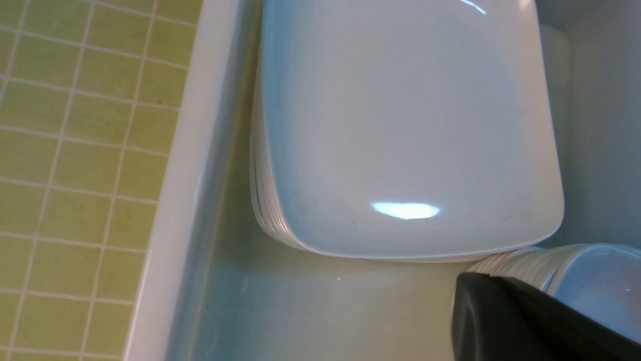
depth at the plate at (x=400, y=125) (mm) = 350
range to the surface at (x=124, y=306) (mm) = 342
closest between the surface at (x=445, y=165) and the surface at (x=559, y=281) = surface at (x=559, y=281)
